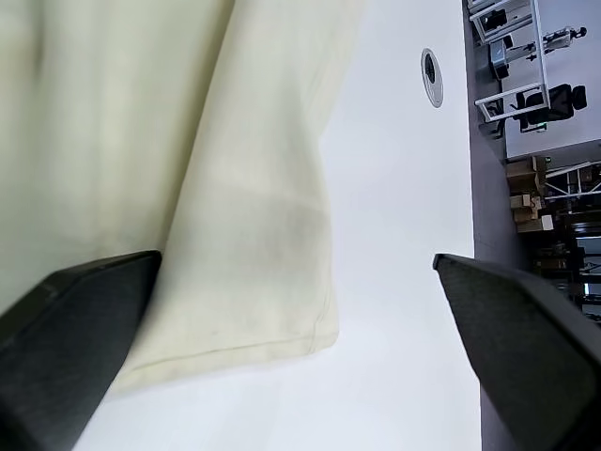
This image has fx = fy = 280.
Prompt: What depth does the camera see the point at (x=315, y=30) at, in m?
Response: 0.155 m.

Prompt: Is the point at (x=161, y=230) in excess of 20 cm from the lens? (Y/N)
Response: N.

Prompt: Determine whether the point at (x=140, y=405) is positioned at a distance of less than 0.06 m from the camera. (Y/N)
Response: N.

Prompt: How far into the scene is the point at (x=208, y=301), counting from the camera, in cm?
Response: 10.0 cm.

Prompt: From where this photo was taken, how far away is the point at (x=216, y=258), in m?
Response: 0.103 m.

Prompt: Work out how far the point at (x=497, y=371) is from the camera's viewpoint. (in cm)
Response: 6.8 cm.

